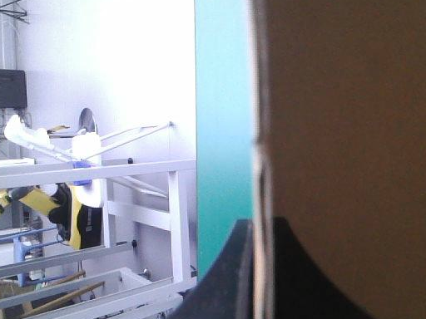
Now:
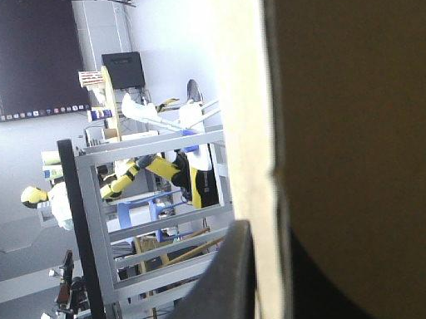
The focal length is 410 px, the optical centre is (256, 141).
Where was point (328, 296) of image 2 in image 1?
on the gripper
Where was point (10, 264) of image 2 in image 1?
out of view
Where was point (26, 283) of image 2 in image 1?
out of view
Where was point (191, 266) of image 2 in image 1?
[68, 314]
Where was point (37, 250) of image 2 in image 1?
out of view
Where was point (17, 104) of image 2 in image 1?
out of view
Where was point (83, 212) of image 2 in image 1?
out of view
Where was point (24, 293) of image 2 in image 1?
out of view
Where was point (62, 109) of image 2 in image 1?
out of view
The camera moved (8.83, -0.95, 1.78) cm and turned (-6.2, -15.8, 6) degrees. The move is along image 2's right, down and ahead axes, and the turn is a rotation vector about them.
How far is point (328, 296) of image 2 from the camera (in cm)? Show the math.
Match in image 1: it moves with the camera, so can't triangulate
Estimated depth ≈ 7.7 cm
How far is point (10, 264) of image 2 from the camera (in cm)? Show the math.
Match in image 1: out of view, so can't triangulate
Estimated depth ≈ 390.4 cm
